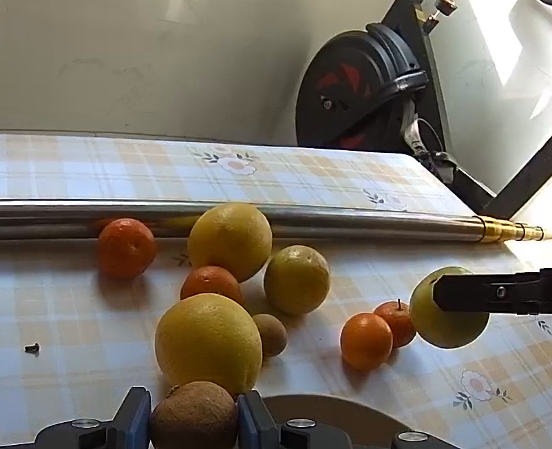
Q: What's the additional depth of the spot at pixel (36,45) compared with the spot at pixel (357,415) (metres)?
A: 0.94 metres
Q: The spot at pixel (194,180) from the spot at pixel (36,45), distance (metres)?
A: 1.03 metres
Q: Say how much deeper the spot at pixel (308,76) sits than the spot at pixel (194,180). (in metres)
A: 1.09 metres
Q: Is the spot at pixel (95,65) further away from the camera than the spot at pixel (539,383)? (Y/N)
A: Y
